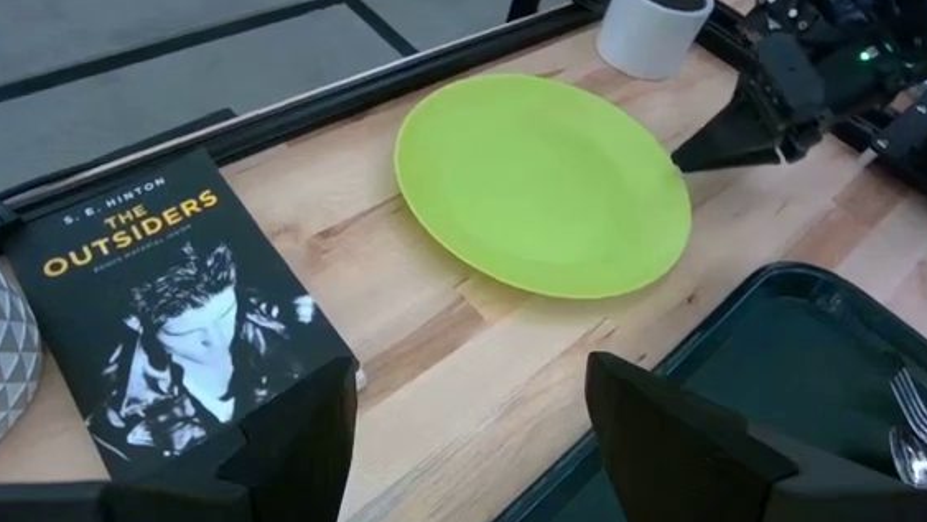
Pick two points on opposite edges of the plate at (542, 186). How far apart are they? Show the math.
Real span ≈ 25.2 cm
Opposite edges: (400, 129), (685, 243)
Span in the image = √((685 − 400)² + (243 − 129)²) = 307 px
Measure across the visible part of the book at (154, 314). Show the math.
Real span ≈ 14.2 cm
Opposite edges: (58, 363), (276, 254)
Span in the image = √((276 − 58)² + (363 − 254)²) = 244 px
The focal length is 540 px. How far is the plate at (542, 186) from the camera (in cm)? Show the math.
Depth = focal length × real span ÷ span in the image = 540 × 25.2 ÷ 307 = 44.3 cm
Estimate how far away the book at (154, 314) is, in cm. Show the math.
Depth = focal length × real span ÷ span in the image = 540 × 14.2 ÷ 244 = 31.4 cm
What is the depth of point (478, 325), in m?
0.38
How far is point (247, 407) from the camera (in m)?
0.31
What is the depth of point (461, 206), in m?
0.43
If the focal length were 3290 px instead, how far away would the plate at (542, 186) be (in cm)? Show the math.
Depth = focal length × real span ÷ span in the image = 3290 × 25.2 ÷ 307 = 270.1 cm
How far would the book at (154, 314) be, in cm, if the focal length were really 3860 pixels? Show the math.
Depth = focal length × real span ÷ span in the image = 3860 × 14.2 ÷ 244 = 224.6 cm
